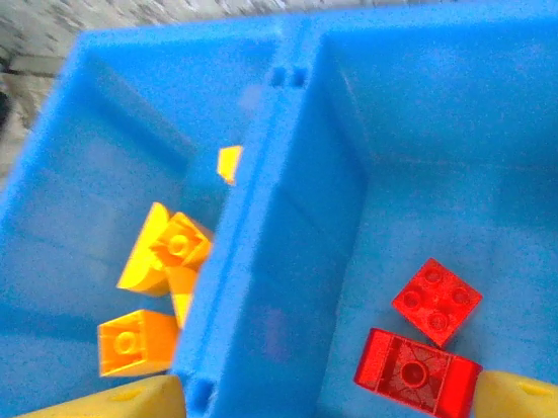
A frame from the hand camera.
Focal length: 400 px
Prompt: From the camera's perspective, should a hand pushing the red lego near (430, 380) sideways away from the gripper start on its right or left side?
Response: left

Prompt: If you cut the picture in two and binned the half without the red lego near (430, 380), which half, right or left, did you bin?
Response: left

